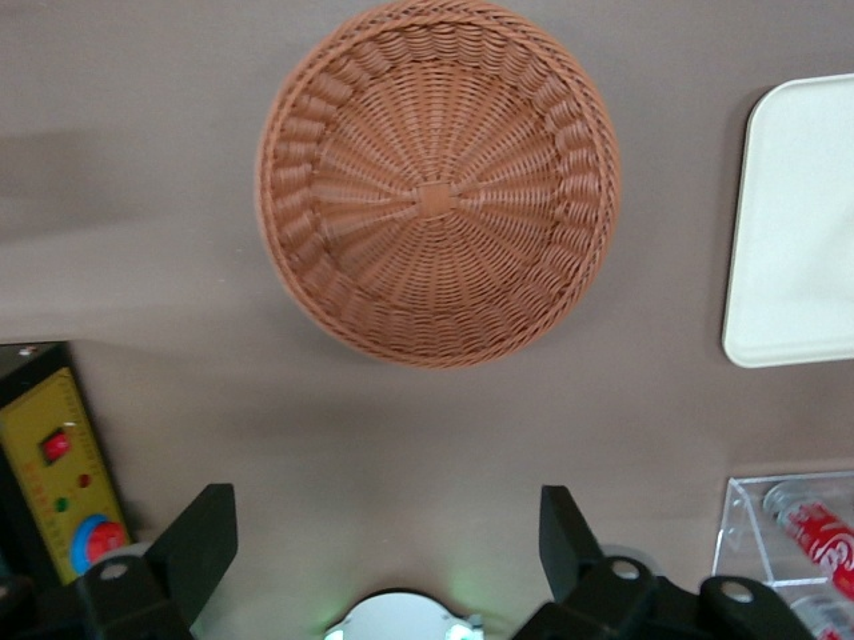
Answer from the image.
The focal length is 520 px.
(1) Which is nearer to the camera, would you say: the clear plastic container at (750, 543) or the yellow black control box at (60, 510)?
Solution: The yellow black control box.
